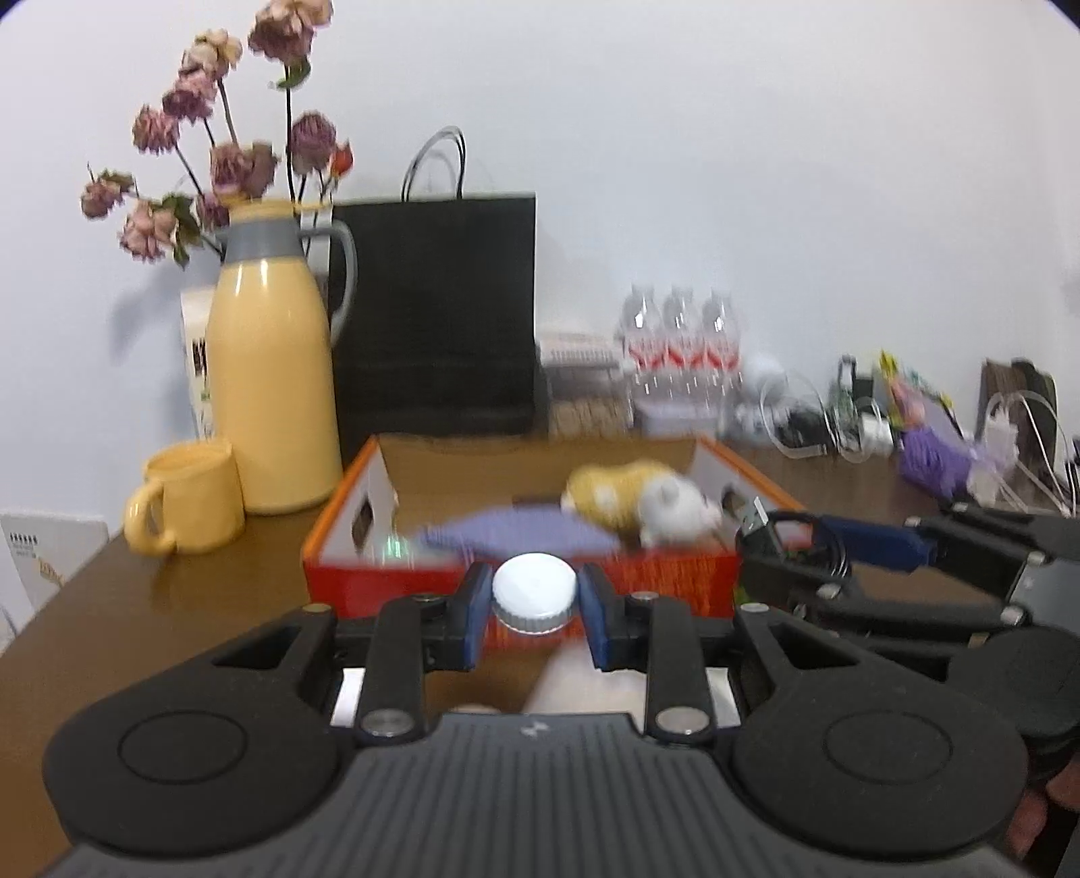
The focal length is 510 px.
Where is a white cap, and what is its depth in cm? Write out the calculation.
Pixel: (534, 589)
Endpoints: (534, 553), (534, 634)
Span in the image = 634 - 553 = 81 px
True span: about 2.4 cm
Depth = focal length * true span / span in the image = 510 * 2.4 / 81 = 15.1 cm
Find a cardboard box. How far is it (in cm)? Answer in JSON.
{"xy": [406, 483], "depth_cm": 48.6}
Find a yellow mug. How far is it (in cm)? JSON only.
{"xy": [193, 498], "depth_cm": 37.0}
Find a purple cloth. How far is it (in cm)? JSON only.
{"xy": [939, 467], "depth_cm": 51.3}
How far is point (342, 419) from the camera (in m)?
0.603
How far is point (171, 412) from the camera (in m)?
0.669
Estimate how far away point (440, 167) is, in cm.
62.0
